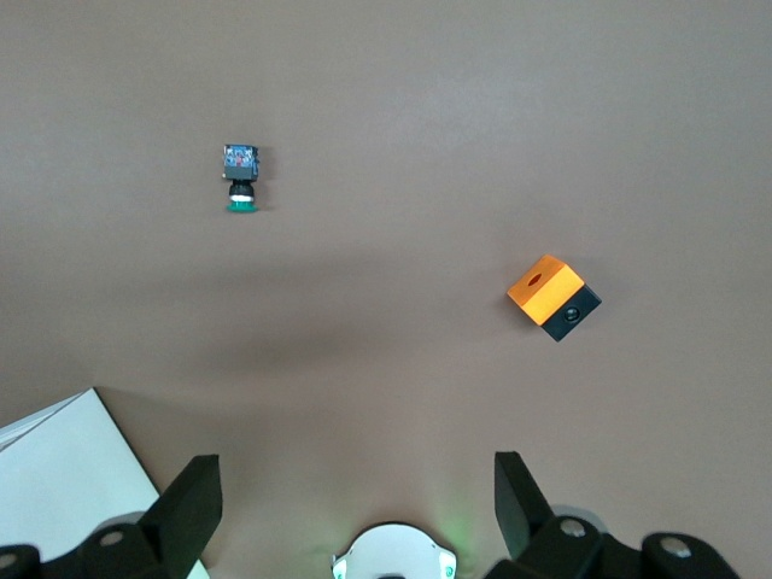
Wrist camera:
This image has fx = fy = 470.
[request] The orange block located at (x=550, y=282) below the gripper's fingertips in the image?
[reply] No.
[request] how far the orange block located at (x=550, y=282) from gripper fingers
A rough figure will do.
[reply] Distance is 0.43 meters.
